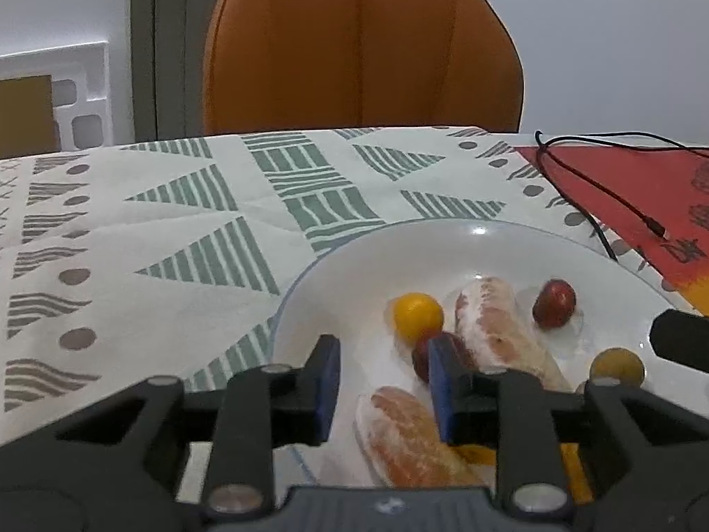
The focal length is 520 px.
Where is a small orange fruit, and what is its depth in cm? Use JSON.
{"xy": [419, 313], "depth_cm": 24.1}
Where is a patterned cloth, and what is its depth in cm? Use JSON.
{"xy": [4, 294], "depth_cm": 22.1}
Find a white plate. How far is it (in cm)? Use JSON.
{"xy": [345, 292], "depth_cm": 23.7}
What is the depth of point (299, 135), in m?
0.44
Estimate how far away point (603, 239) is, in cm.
32.8
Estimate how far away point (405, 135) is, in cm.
47.2
